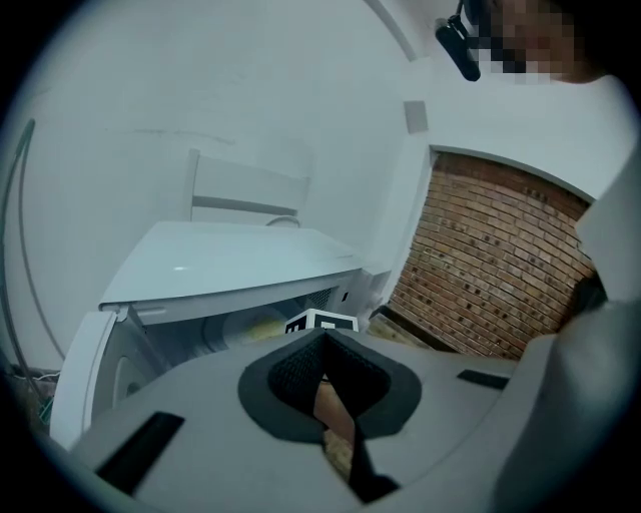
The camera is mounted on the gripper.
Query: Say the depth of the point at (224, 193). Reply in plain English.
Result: The z-distance from the camera to the point at (224, 193) is 33.2cm.
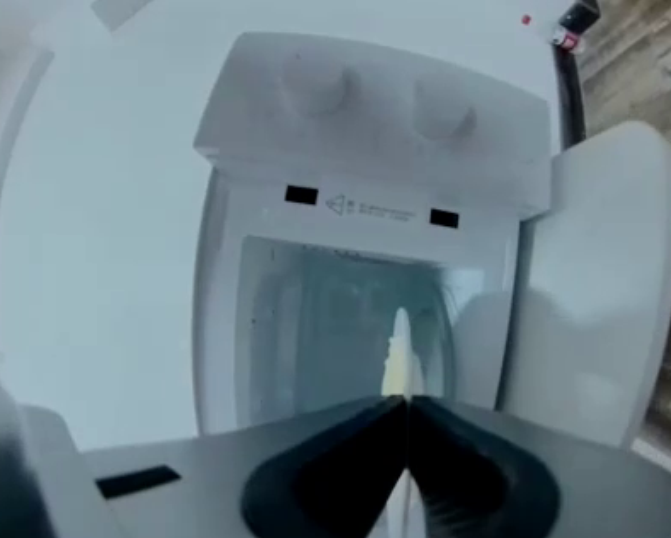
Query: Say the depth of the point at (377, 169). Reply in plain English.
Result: The z-distance from the camera to the point at (377, 169) is 14.0cm.
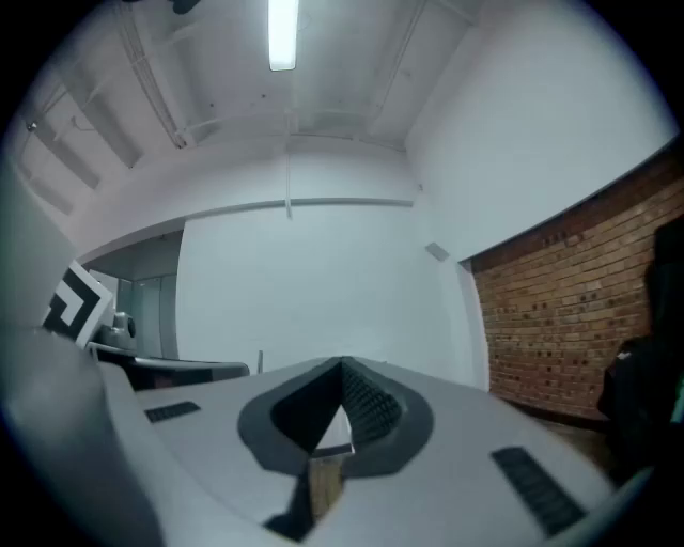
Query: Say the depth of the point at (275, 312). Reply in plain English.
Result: The z-distance from the camera to the point at (275, 312) is 106.3cm.
